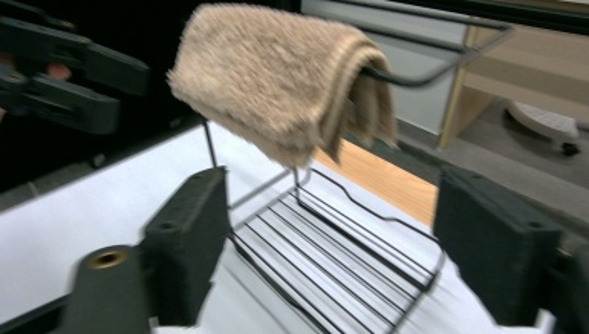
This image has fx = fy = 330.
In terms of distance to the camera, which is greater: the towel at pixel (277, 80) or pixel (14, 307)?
pixel (14, 307)
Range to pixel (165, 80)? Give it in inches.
Roughly 60.8 in.
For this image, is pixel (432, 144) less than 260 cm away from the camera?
yes
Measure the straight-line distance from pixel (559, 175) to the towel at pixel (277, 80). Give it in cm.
Somewhere around 164.4 cm.
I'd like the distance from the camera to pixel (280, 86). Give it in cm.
About 15.7 cm.
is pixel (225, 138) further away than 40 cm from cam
yes
